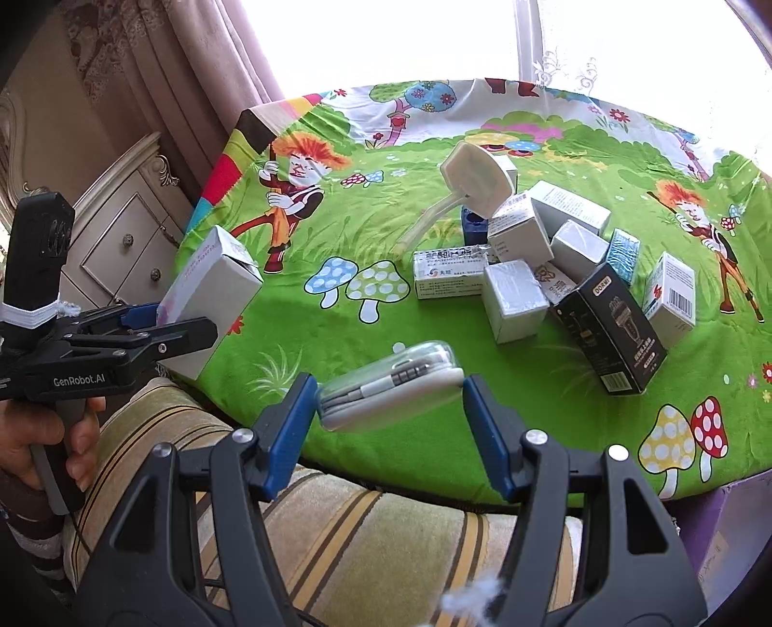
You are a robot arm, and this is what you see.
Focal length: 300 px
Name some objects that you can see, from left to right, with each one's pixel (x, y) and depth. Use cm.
white plastic scoop: [474, 179]; 22.6 cm
black box: [601, 314]; 14.7 cm
blue box: [622, 254]; 19.8 cm

